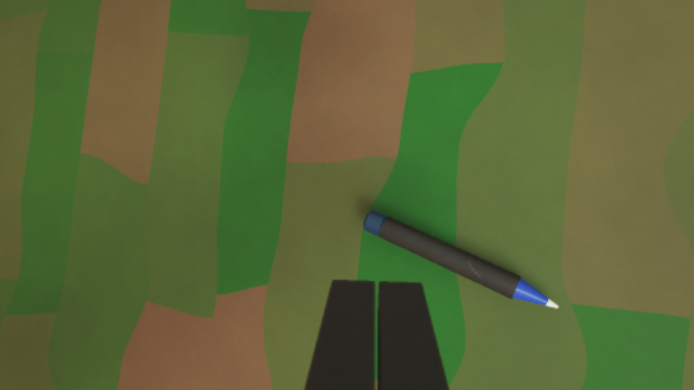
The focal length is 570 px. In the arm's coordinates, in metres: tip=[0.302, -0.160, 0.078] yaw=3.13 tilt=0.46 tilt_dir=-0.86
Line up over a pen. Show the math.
Pen: pixel (452, 259)
Spot straight below the gripper: (464, 254)
Gap right in the image ≈ -0.005 m
Gap up in the image ≈ -0.002 m
Image right, in the arm's axes = (cos(yaw), sin(yaw)) = (cos(3.13), sin(3.13)) = (-1.000, 0.012)
Image up, in the arm's axes = (-sin(yaw), cos(yaw)) = (-0.012, -1.000)
Move = gap right × image right + gap up × image up = -0.005 × (-1.000, 0.012) + (-0.002) × (-0.012, -1.000) = (0.005, 0.002) m
New position = tip + move = (0.302, -0.160) + (0.005, 0.002) = (0.307, -0.158) m
Distance to move = √(0.005² + 0.002²) = 0.005 m
Lined up before the move (within 0.02 m)? 0.005 < 0.02, so yes
